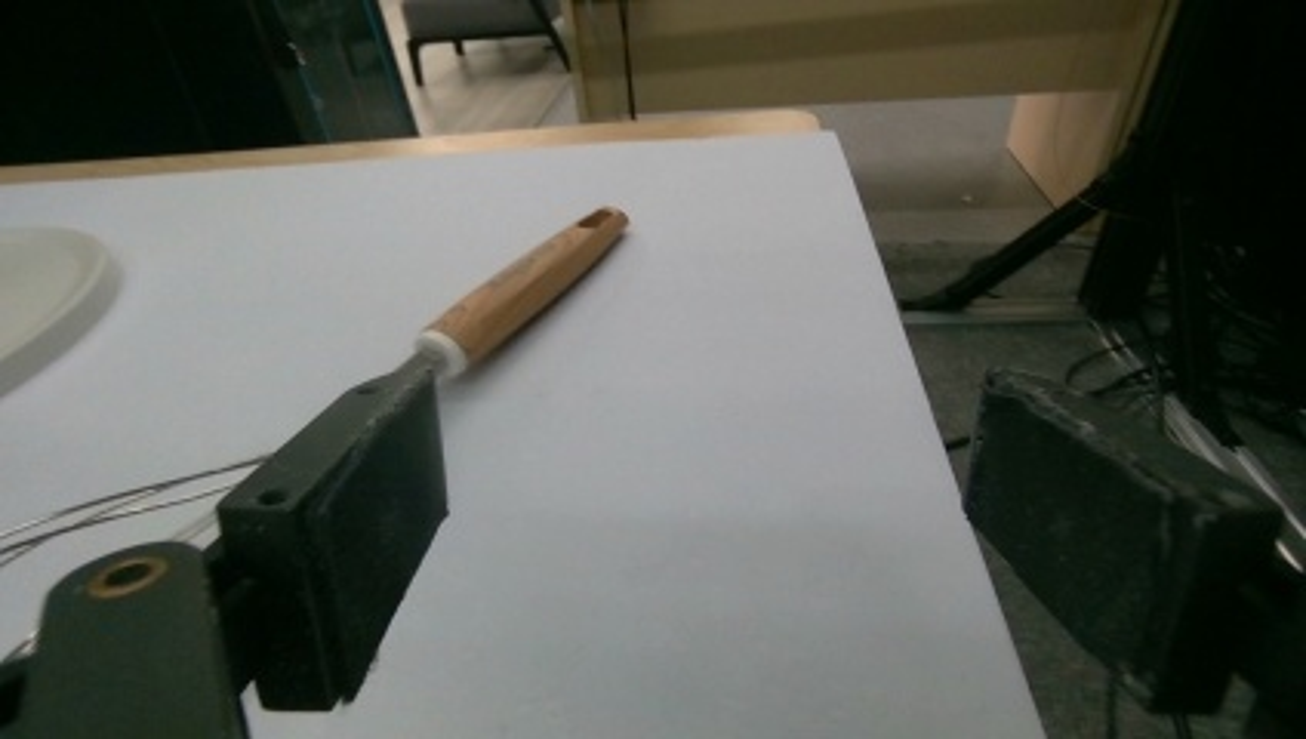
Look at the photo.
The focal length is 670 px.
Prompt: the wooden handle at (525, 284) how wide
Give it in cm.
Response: 2.1cm

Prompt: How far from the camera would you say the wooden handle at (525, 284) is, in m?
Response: 0.247m

